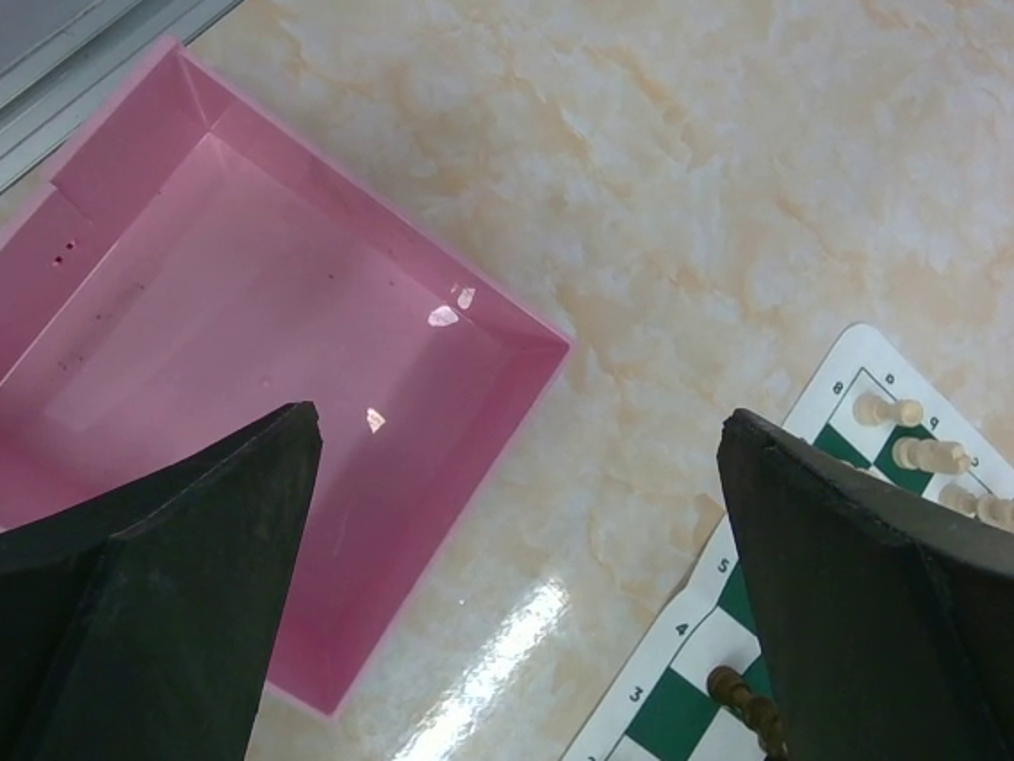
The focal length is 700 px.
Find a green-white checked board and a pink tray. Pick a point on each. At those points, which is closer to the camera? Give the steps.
Green-white checked board: pixel (656, 715), depth ~ 32.6 cm
Pink tray: pixel (198, 275), depth ~ 27.8 cm
Comparison: 27.8 < 32.6
Closer to the camera: pink tray
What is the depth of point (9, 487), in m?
0.225
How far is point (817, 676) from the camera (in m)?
0.100
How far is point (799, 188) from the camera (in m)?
0.364
